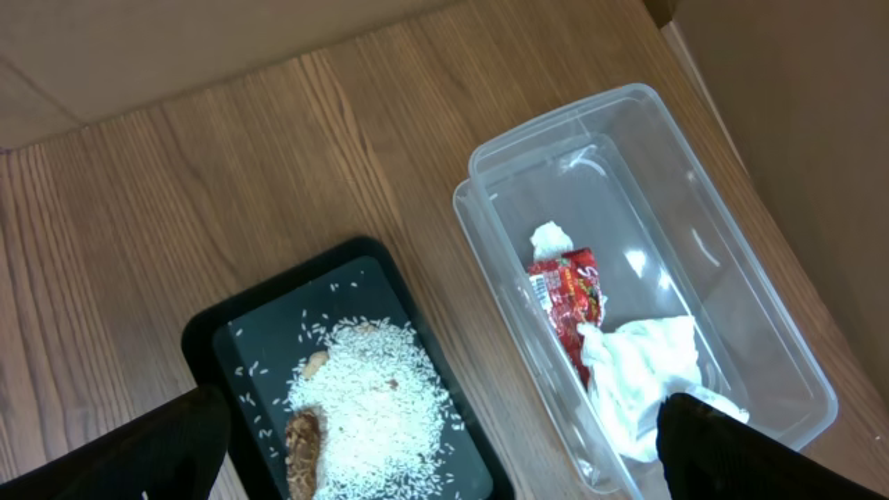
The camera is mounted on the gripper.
The TCP must translate sideways to align with the black tray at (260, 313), by 16.9 centimetres left.
In this image, the depth of the black tray is roughly 40.8 centimetres.
